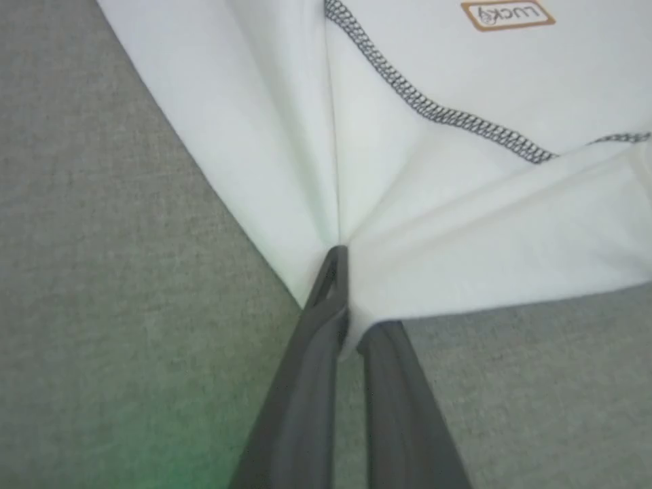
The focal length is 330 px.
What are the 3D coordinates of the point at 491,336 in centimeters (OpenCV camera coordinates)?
(5.3, 2.9, 10.5)

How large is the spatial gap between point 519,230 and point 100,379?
0.451ft

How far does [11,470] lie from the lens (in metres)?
0.084

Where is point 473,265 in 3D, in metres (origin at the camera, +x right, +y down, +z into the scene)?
(0.048, 0.007, 0.107)

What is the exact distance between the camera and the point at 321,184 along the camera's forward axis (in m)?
0.110

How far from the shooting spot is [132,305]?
0.098m

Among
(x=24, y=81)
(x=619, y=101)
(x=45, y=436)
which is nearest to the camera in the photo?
(x=45, y=436)

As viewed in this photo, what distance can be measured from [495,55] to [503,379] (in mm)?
131

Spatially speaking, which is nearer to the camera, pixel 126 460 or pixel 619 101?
pixel 126 460

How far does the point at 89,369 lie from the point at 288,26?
0.127 meters

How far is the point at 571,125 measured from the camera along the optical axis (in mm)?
132

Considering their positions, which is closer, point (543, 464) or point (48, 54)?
point (543, 464)

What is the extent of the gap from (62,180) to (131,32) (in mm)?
66

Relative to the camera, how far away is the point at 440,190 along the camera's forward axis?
0.115 m

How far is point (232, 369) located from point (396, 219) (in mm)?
69

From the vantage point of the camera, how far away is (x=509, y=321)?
106 millimetres

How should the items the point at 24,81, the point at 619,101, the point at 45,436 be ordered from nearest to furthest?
the point at 45,436
the point at 24,81
the point at 619,101

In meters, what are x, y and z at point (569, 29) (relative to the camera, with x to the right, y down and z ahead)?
(0.115, -0.102, 0.146)

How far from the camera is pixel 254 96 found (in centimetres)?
12.0

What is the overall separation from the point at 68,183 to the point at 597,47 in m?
0.228

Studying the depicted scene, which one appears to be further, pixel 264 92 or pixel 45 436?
pixel 264 92

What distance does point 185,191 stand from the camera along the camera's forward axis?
0.360ft

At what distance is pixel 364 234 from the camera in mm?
109
